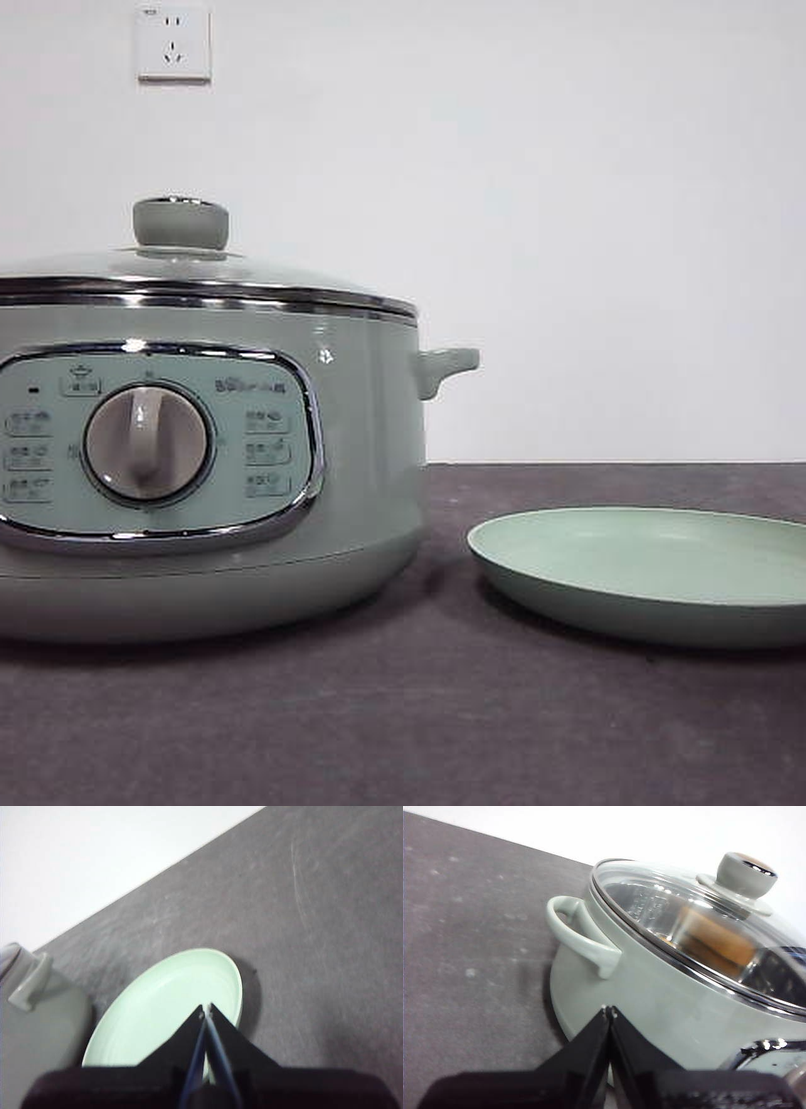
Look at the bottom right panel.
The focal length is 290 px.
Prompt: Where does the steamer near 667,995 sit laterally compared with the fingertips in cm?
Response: It's 3.8 centimeters right.

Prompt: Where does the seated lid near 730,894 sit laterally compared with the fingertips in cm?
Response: It's 9.9 centimeters right.

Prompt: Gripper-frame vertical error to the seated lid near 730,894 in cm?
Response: Should be 3.8 centimeters up.

